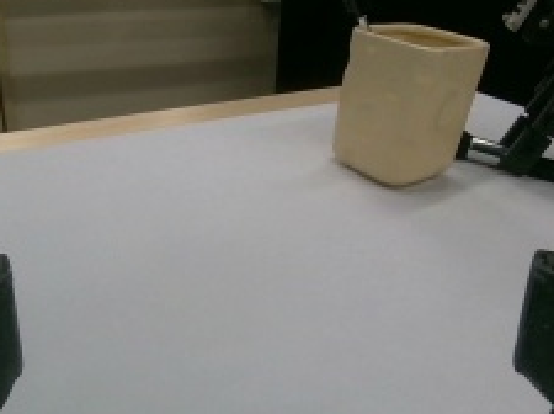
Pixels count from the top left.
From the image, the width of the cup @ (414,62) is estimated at 9.9 cm.
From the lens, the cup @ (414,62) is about 36.7 cm away.
